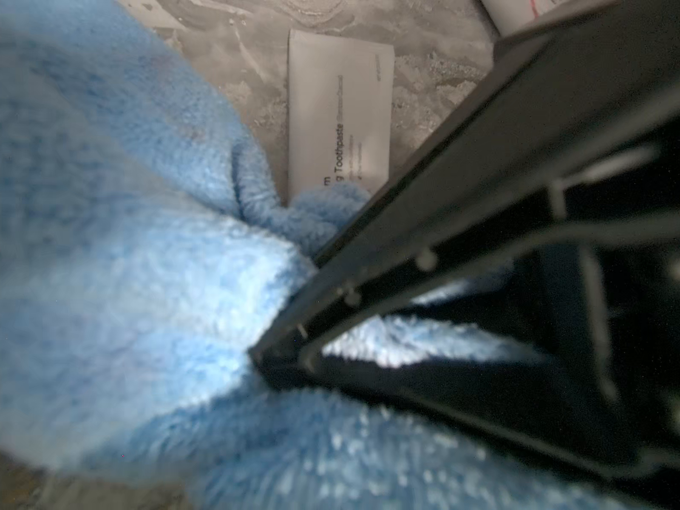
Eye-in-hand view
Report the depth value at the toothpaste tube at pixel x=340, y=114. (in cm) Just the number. 13.0
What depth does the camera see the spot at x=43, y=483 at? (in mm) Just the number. 83
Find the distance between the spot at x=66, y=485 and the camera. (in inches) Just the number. 3.3
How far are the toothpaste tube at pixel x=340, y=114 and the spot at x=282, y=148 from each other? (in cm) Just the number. 3.3
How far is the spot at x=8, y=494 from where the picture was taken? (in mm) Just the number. 80
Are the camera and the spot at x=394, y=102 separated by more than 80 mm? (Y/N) Y
